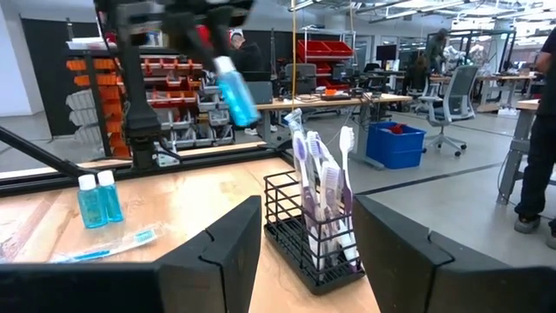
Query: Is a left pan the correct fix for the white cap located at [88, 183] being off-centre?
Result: Yes.
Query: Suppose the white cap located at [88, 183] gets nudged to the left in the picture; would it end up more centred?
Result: No.
